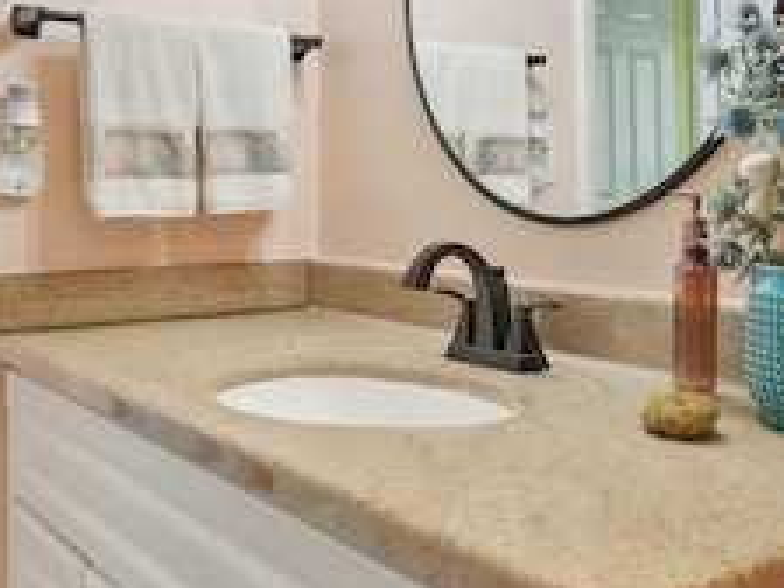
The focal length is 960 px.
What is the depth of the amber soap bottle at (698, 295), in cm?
94.3
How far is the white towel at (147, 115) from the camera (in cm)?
148.1
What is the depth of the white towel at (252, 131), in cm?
158.6
